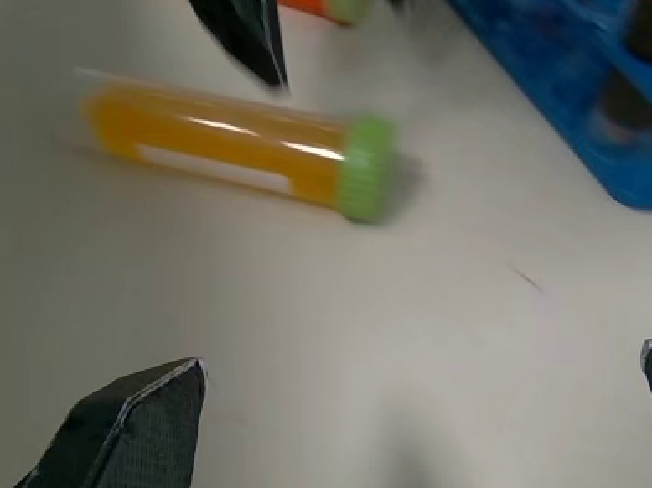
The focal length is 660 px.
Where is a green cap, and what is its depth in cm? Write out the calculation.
Position in the image: (371, 134)
Endpoints: (357, 221), (373, 116)
Span in pixels = sqrt((373 - 357)^2 + (221 - 116)^2) = 106 px
True span: about 3.4 cm
Depth = focal length * true span / span in pixels = 660 * 3.4 / 106 = 21.2 cm
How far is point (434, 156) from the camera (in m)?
0.246
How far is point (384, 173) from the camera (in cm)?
21.5
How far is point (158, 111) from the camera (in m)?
0.217
